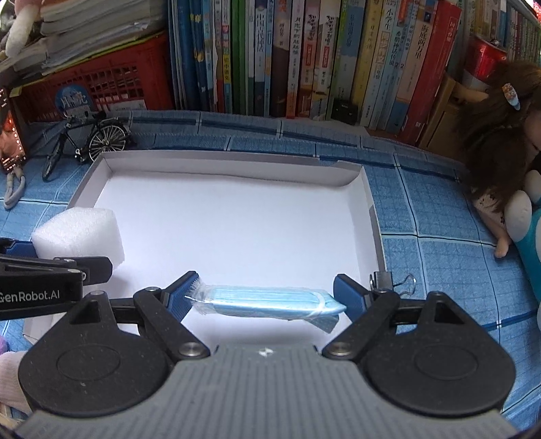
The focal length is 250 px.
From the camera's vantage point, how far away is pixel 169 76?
0.286m

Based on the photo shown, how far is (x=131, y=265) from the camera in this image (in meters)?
0.208

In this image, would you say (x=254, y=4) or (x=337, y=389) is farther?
(x=254, y=4)

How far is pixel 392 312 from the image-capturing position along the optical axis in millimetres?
76

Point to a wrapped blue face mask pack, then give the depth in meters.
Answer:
(266,302), 0.117 meters

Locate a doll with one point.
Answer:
(501, 141)

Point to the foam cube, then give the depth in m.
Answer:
(78, 233), 0.140 m

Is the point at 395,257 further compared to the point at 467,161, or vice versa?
the point at 467,161

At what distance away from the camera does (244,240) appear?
22.9cm

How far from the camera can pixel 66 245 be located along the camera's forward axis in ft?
0.426

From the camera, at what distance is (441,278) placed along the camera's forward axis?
0.211 metres

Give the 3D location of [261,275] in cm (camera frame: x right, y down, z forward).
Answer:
(-0.8, 4.7, 21.1)

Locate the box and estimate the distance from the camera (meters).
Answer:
[228,164], 0.259 meters

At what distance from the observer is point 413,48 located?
0.786 ft

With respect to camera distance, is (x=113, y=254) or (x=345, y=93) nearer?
(x=113, y=254)

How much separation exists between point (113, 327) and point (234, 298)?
0.065m

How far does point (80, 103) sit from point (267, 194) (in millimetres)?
344

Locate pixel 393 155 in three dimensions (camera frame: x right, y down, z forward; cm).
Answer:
(16.9, -8.6, 31.1)

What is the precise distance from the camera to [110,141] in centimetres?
29.1

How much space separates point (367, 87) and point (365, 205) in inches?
8.08

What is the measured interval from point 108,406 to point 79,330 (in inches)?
1.26
